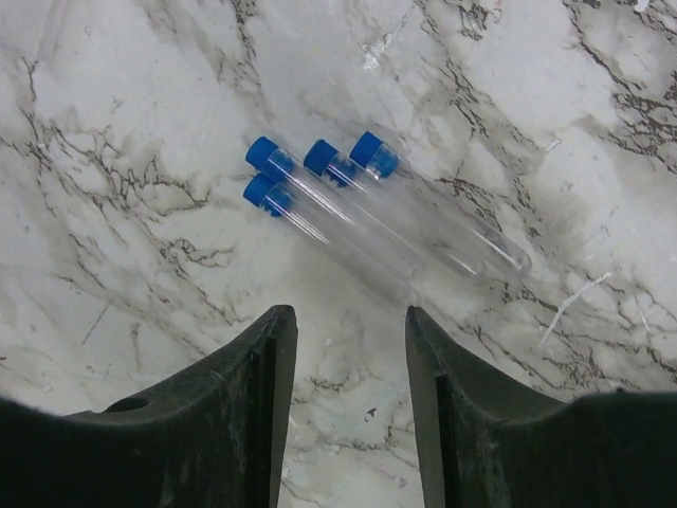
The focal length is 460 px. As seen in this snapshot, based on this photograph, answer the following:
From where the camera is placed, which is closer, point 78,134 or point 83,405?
point 78,134

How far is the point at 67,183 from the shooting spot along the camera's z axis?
216 millimetres

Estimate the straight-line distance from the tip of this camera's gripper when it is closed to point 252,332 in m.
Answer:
0.041

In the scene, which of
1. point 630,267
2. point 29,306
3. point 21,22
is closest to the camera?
point 630,267

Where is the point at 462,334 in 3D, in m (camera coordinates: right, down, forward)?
(0.054, 0.035, 0.194)

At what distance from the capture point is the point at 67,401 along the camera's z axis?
24.5cm

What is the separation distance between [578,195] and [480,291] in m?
0.054

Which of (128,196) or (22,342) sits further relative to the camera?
(22,342)

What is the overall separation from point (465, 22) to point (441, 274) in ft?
0.320

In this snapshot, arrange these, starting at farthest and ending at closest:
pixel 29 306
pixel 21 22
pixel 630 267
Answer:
pixel 29 306
pixel 21 22
pixel 630 267

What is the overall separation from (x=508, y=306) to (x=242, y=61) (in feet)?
0.486

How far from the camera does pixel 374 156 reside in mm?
176

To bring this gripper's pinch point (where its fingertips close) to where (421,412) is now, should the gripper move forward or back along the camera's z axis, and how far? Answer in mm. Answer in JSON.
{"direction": "back", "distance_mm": 38}

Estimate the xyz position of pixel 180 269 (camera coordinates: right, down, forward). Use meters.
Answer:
(-0.072, 0.007, 0.214)

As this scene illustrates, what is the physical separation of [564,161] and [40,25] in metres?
0.224

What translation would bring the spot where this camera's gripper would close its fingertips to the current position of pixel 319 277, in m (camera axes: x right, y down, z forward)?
(-0.011, -0.009, 0.052)

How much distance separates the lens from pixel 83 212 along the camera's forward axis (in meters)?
0.218

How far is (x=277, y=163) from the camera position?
0.185m

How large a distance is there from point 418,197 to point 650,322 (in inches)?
4.21

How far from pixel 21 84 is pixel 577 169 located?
0.783 feet

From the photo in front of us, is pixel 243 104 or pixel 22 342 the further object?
pixel 22 342

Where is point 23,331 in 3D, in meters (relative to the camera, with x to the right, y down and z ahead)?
(-0.159, 0.039, 0.240)

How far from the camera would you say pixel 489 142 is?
176 millimetres

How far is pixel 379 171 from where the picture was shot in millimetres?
178

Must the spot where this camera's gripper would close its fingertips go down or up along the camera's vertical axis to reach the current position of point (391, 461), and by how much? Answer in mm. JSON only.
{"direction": "down", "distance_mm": 79}

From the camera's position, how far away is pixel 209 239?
20.8 centimetres

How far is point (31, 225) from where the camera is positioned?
225mm
